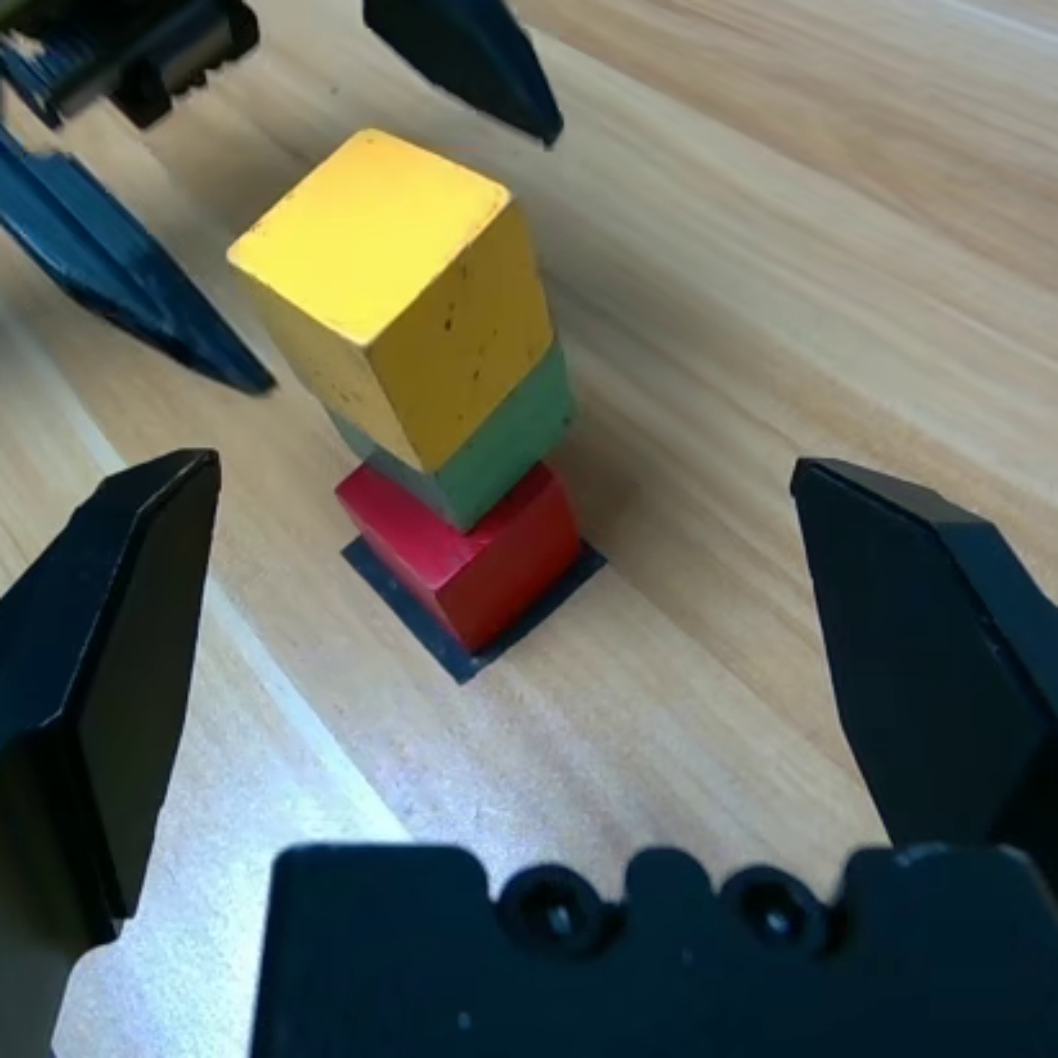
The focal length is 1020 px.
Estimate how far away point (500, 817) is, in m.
0.230
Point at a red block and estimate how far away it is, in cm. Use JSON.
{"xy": [477, 580], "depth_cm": 23.2}
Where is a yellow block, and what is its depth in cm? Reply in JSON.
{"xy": [392, 271], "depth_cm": 17.6}
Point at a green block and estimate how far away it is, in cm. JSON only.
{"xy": [529, 420], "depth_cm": 22.0}
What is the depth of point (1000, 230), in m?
0.282
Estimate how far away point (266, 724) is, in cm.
25.7
